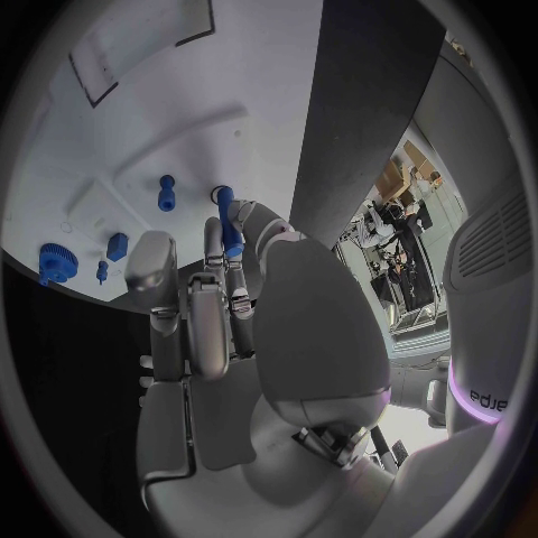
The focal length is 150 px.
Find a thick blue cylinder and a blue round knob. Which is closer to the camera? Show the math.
Thick blue cylinder: pixel (223, 201), depth ≈ 12.4 cm
Blue round knob: pixel (167, 198), depth ≈ 9.2 cm
Compare the depths: 9.2 < 12.4
Answer: blue round knob
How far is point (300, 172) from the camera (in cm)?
16.0
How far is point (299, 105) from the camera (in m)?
0.09
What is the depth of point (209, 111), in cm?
7.5
